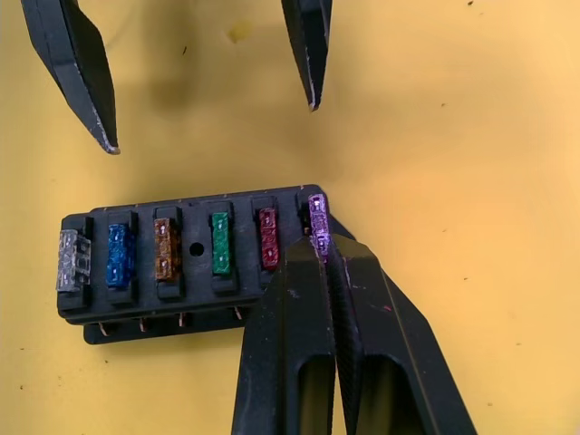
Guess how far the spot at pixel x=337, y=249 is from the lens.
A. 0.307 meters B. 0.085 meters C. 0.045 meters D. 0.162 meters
B.

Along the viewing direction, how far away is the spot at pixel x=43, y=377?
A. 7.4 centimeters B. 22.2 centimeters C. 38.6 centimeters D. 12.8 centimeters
D.

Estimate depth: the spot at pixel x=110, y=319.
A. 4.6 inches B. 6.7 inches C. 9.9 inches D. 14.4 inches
A.

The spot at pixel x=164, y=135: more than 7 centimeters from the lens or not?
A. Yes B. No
A.

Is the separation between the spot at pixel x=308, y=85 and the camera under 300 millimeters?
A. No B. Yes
B.

